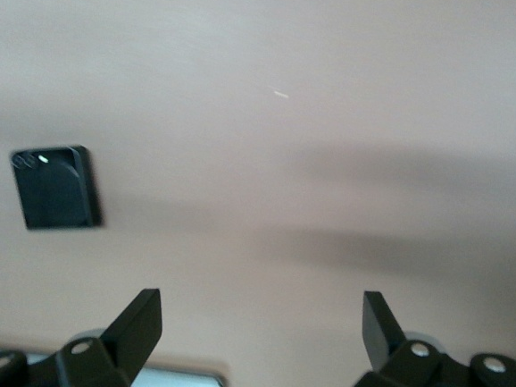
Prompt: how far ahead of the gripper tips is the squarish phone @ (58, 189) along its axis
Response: 18.0 cm.

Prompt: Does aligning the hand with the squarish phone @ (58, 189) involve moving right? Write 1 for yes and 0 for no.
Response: 0

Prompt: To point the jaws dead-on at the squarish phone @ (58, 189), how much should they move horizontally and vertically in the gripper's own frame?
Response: Left by 21.4 cm, up by 2.3 cm.

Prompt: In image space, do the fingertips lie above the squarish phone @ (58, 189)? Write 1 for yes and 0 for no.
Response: 0.

